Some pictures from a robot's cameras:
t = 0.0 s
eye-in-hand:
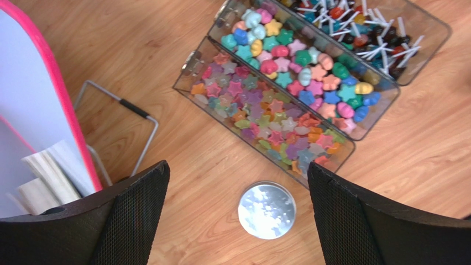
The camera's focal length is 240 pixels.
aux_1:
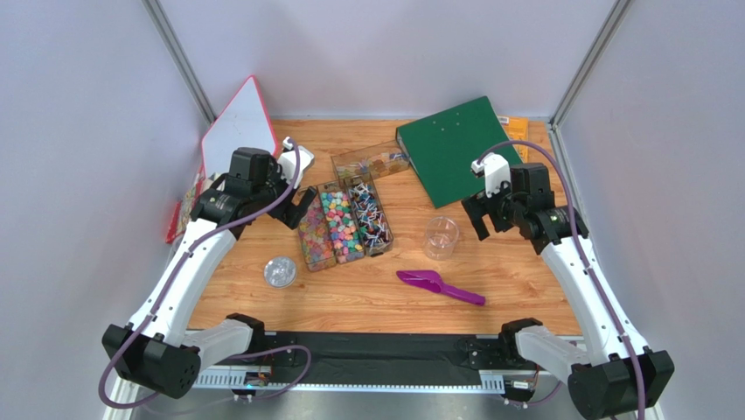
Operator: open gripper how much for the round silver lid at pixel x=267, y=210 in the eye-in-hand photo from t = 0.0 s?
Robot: Probably around 86 mm.
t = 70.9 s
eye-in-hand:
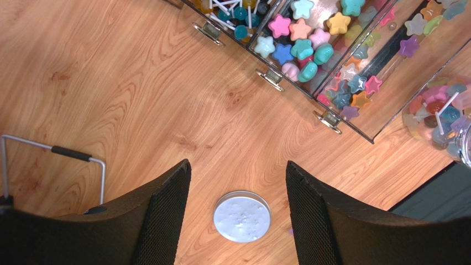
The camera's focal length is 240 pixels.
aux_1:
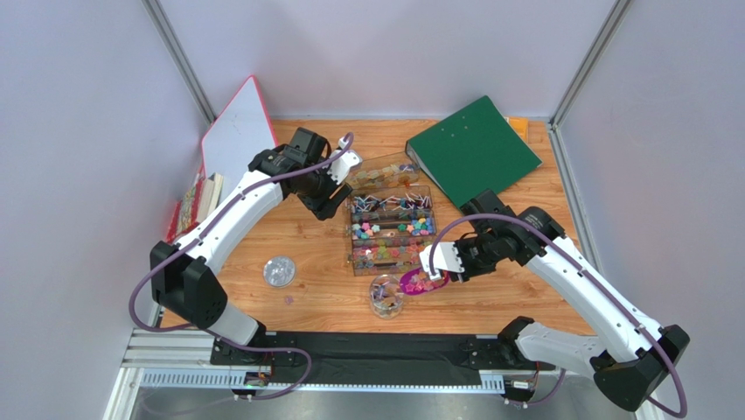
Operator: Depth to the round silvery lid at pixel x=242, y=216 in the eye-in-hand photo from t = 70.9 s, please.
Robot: Its depth is about 349 mm.
